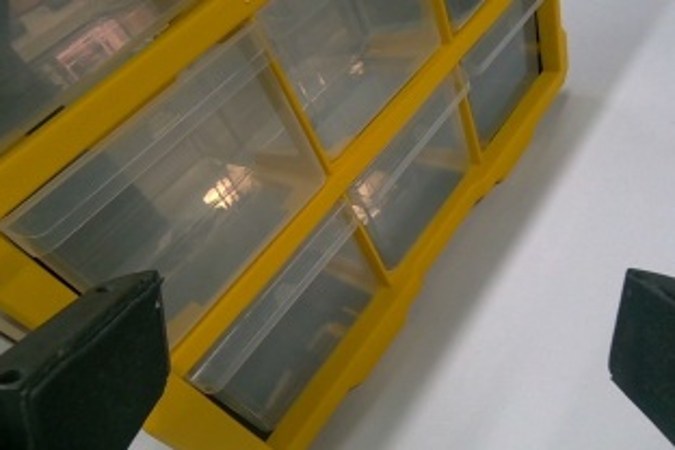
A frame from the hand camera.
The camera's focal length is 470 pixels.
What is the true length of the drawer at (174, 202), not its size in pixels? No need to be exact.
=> about 12 centimeters
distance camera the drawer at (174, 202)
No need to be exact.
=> about 18 centimeters
